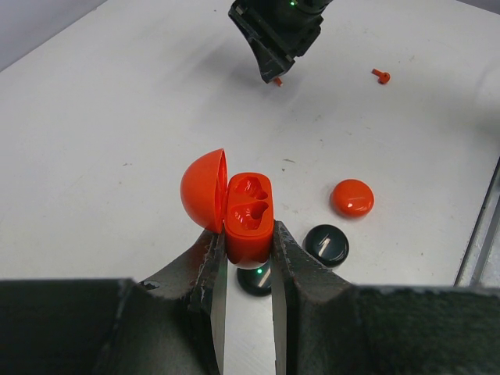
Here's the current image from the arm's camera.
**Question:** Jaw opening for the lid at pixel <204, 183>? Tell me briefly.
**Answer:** Close to 0.8 in.

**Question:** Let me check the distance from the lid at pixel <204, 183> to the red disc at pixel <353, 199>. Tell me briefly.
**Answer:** They're about 10.8 in apart.

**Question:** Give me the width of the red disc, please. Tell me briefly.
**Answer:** 1.9 in, roughly.

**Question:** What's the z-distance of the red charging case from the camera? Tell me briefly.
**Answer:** About 5.2 in.

